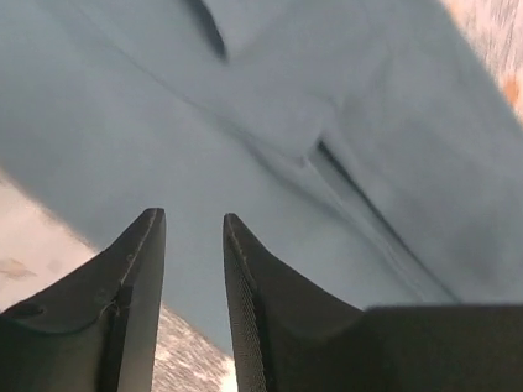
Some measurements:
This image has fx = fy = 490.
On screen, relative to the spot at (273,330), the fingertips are higher.
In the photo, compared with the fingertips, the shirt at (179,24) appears higher.
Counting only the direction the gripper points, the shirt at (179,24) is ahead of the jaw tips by 13.2 centimetres.
